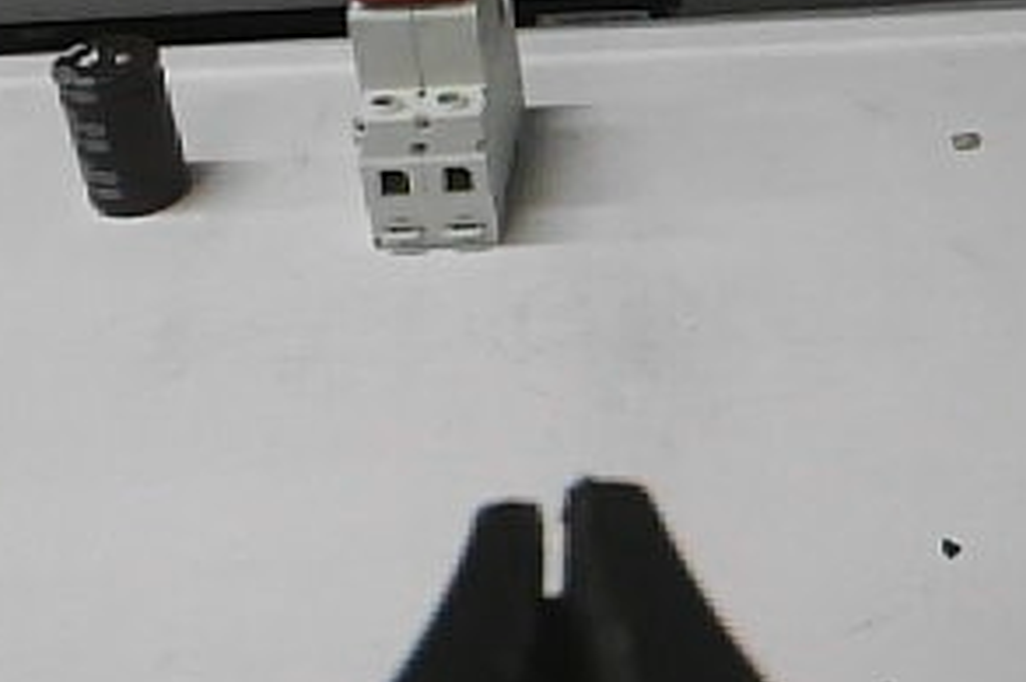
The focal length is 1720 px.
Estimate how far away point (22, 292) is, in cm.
47.5
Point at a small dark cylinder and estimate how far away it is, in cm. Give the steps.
Location: (110, 75)
Edge pixels: (98, 40), (148, 211)
Apparent size = sqrt((148 - 98)^2 + (211 - 40)^2) = 178 px
Real size ≈ 5.1 cm
Distance = focal length * real size / apparent size = 1720 * 5.1 / 178 = 49.3 cm
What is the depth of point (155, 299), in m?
0.47
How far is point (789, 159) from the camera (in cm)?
49.8
